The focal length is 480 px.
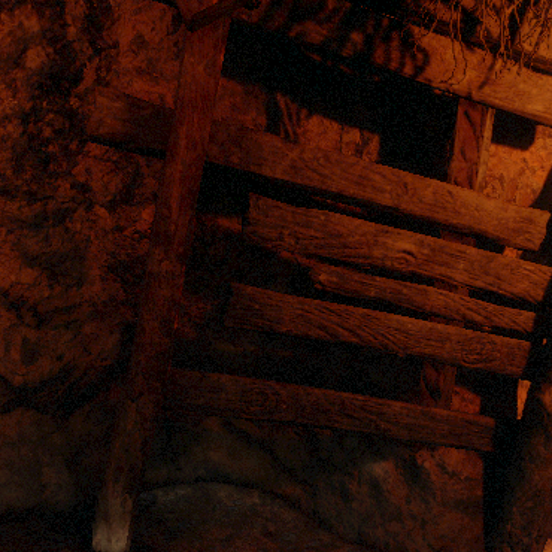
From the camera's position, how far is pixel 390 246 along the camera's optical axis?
2818 millimetres

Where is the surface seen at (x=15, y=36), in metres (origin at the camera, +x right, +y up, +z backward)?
(-1.38, 1.25, -2.59)

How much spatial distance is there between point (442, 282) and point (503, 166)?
87 centimetres

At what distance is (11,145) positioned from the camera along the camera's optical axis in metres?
2.65

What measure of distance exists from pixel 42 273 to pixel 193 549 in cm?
185

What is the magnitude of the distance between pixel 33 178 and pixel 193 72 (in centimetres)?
115

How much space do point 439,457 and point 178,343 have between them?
190cm

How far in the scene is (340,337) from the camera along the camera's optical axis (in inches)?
111

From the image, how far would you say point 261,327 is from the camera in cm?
270

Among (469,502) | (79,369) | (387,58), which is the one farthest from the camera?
(469,502)

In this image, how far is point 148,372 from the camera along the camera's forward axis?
7.86 ft

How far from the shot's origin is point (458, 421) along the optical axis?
3.07m

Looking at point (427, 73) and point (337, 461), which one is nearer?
point (427, 73)

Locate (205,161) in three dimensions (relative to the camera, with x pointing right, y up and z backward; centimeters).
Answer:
(-37, 57, -252)

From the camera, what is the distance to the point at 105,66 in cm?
276

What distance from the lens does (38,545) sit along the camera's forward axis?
2382mm

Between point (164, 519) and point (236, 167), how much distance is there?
2.16 metres

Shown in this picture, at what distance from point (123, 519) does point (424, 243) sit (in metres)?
2.30

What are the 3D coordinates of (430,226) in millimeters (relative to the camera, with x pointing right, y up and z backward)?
(894, 276, -2883)

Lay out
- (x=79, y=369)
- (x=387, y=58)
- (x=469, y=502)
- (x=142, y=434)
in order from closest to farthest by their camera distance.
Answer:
(x=142, y=434) → (x=387, y=58) → (x=79, y=369) → (x=469, y=502)

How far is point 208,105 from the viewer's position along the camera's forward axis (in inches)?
90.4

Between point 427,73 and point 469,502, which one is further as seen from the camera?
point 469,502

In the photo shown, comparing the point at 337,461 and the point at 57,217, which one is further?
the point at 337,461
